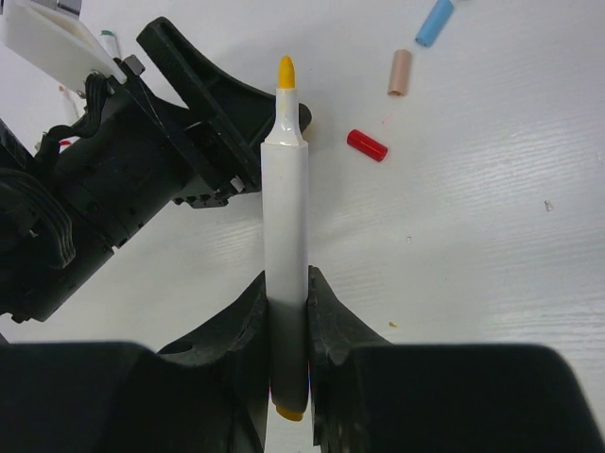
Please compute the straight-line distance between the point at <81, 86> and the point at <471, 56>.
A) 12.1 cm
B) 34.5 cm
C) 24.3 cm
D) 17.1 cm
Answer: C)
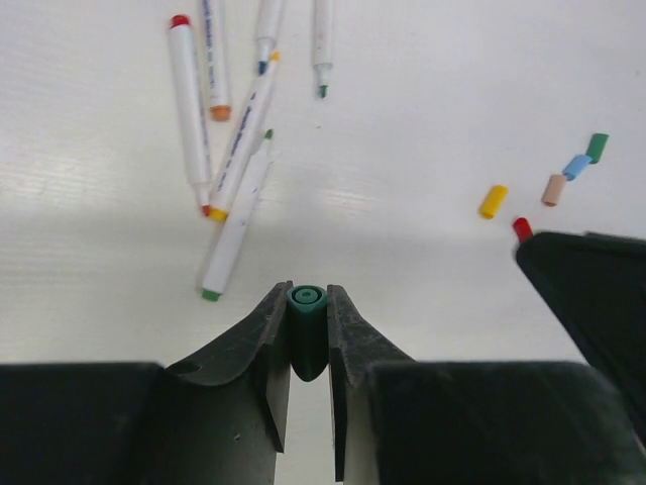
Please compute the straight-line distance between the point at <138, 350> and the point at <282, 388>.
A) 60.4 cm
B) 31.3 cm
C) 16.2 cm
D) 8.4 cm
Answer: C)
